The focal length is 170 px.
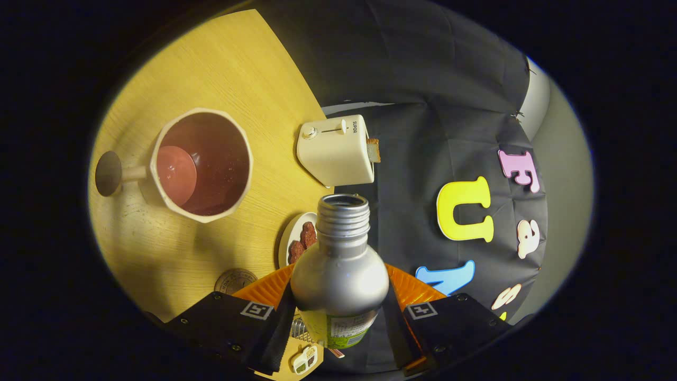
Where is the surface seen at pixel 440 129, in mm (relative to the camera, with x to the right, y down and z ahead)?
(494, -392, 711)

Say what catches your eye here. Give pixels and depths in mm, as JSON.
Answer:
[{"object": "silver bottle", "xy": [339, 280], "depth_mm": 85}]

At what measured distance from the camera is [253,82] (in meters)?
0.239

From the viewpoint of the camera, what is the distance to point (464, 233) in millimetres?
559

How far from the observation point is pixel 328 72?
1.976ft

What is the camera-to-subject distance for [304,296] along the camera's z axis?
0.087 metres

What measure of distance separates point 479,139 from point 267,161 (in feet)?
3.190

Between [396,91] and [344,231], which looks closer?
[344,231]

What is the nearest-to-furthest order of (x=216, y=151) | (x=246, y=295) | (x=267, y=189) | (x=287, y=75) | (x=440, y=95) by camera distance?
(x=246, y=295)
(x=216, y=151)
(x=267, y=189)
(x=287, y=75)
(x=440, y=95)

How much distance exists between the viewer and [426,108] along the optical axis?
30.20 inches

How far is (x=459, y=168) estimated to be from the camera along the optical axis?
640 millimetres

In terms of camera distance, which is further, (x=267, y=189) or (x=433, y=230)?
(x=433, y=230)

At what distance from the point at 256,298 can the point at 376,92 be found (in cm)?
97.4

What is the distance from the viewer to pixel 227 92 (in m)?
0.184

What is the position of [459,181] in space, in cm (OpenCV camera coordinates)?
(50.9, -8.2, 62.5)

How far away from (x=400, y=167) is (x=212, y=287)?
29.30 inches

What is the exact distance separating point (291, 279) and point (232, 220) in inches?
6.39

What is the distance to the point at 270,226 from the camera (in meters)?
0.287
